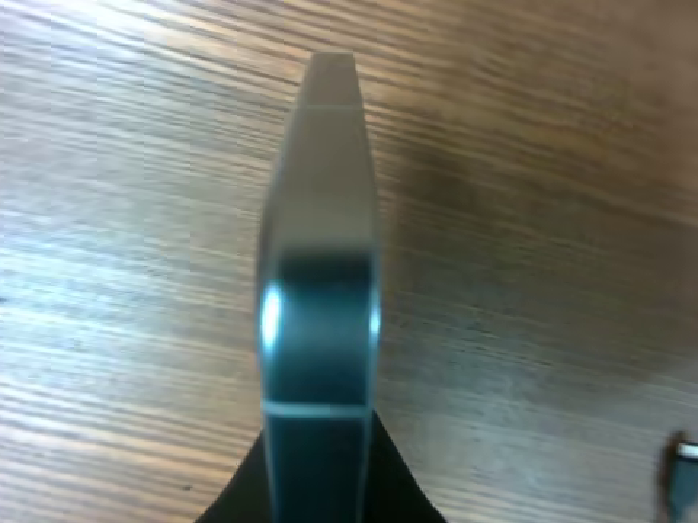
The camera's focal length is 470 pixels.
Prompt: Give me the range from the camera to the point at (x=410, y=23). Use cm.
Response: ~12.7 cm

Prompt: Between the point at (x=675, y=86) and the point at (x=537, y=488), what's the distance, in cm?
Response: ~15.7 cm

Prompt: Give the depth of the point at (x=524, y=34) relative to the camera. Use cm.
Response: ~13.0 cm

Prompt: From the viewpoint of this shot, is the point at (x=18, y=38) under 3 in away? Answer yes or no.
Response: no

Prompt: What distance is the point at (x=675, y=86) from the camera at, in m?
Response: ~0.138 m

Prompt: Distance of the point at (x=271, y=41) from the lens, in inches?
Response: ~5.0 in

